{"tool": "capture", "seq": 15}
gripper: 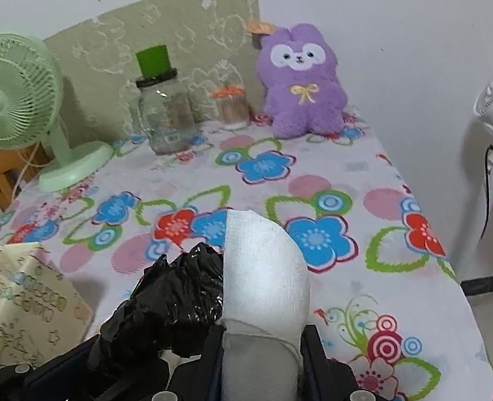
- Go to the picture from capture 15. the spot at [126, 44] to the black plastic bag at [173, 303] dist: 63.3 cm
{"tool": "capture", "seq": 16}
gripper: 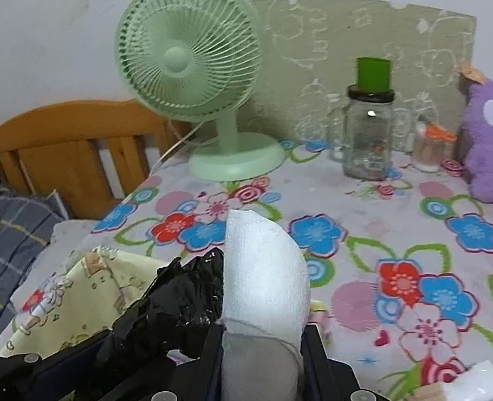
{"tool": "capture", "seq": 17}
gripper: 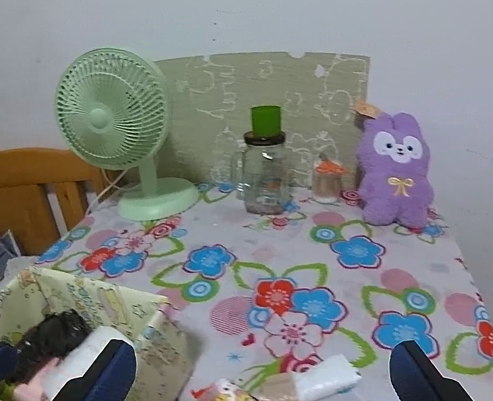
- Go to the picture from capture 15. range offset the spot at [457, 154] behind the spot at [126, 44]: 9.3 cm
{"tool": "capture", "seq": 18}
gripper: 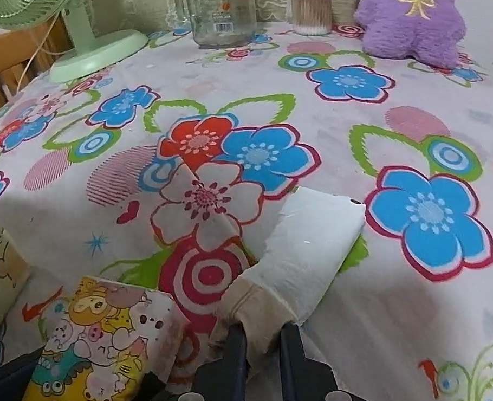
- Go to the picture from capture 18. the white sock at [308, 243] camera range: 13.8 cm
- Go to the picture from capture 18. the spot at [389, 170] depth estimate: 19.8 cm
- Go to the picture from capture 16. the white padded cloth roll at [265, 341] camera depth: 8.6 cm
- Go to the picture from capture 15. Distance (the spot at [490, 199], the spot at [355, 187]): 41.5 cm
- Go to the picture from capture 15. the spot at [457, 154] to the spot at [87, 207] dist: 79.8 cm
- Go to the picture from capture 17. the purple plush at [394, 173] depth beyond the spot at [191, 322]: 16.4 cm
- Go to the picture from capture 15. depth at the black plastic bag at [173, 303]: 13.5 cm
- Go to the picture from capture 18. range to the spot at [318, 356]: 12.2 cm
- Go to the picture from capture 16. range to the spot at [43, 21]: 69.0 cm
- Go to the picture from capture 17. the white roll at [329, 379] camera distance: 26.4 cm
